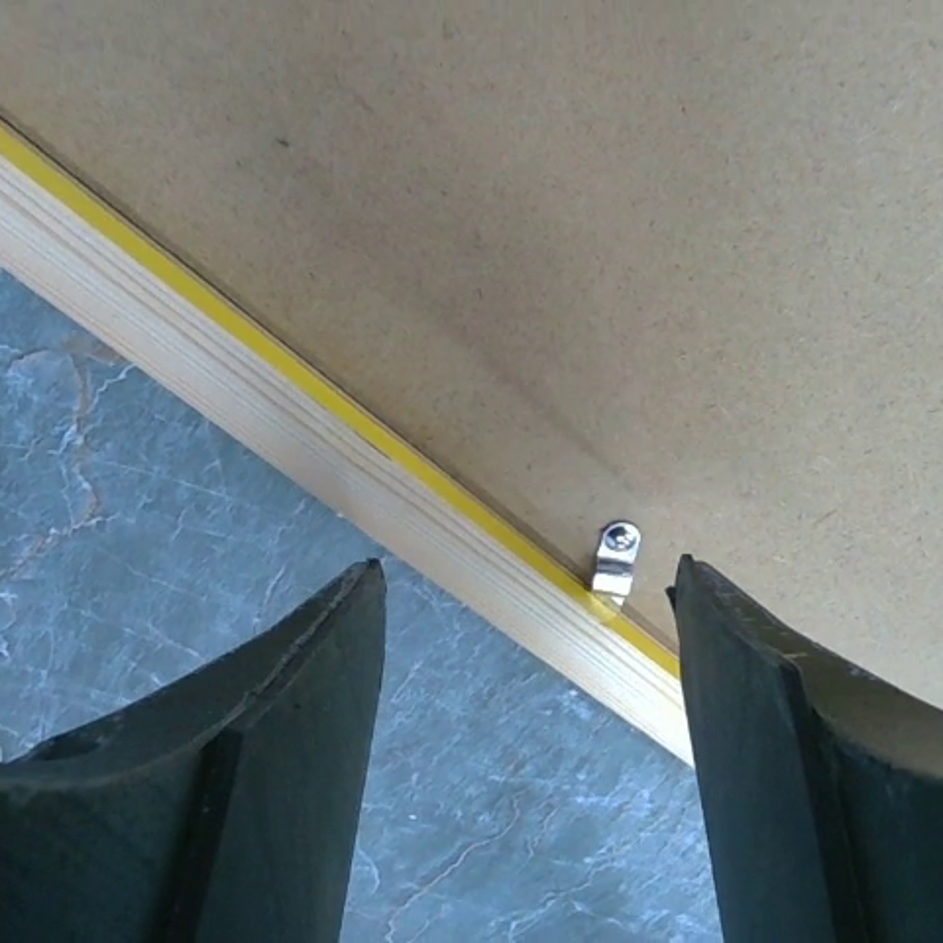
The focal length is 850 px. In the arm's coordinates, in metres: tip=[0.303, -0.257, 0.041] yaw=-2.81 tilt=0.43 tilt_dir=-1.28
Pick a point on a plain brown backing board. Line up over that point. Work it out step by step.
Plain brown backing board: at (849, 285)
Where the gripper would land: (529, 520)
Error right in the picture ≈ 0.055 m
Error up in the picture ≈ 0.047 m
Picture right, in the arm's axes = (cos(yaw), sin(yaw)) = (cos(-2.81), sin(-2.81)) = (-0.946, -0.326)
Picture up, in the arm's axes = (-sin(yaw), cos(yaw)) = (0.326, -0.946)
Move = error right × picture right + error up × picture up = 0.055 × (-0.946, -0.326) + 0.047 × (0.326, -0.946) = (-0.037, -0.062) m
New position = tip + move = (0.303, -0.257) + (-0.037, -0.062) = (0.266, -0.319) m
Distance to move = √((-0.037)² + (-0.062)²) = 0.072 m
Lined up before moving (within 0.02 m)? 0.072 ≥ 0.02, so no
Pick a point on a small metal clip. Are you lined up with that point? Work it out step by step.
Small metal clip: at (617, 541)
Where the gripper would land: (529, 520)
Error right in the picture ≈ 0.016 m
Error up in the picture ≈ -0.005 m
Picture right, in the arm's axes = (cos(yaw), sin(yaw)) = (cos(-2.81), sin(-2.81)) = (-0.946, -0.326)
Picture up, in the arm's axes = (-sin(yaw), cos(yaw)) = (0.326, -0.946)
Move = error right × picture right + error up × picture up = 0.016 × (-0.946, -0.326) + (-0.005) × (0.326, -0.946) = (-0.017, 0.000) m
New position = tip + move = (0.303, -0.257) + (-0.017, 0.000) = (0.286, -0.257) m
Distance to move = √((-0.017)² + 0.000²) = 0.017 m
Lined up (within 0.02 m)? 0.017 < 0.02, so yes
